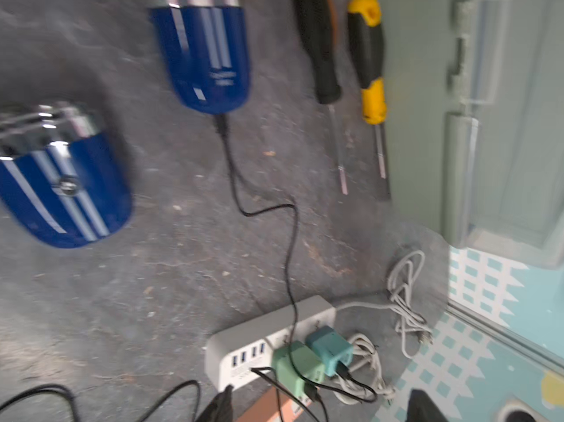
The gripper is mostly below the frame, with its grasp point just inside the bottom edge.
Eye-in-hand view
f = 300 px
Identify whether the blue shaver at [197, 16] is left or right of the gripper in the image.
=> left
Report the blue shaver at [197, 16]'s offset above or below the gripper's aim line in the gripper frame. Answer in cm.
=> 12.0 up
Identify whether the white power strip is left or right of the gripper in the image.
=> left
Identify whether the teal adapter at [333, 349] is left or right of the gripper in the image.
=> right
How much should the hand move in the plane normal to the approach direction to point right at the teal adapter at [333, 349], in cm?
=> 1.8 right and 16.4 down
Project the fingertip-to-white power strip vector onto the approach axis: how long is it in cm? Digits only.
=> 15.1
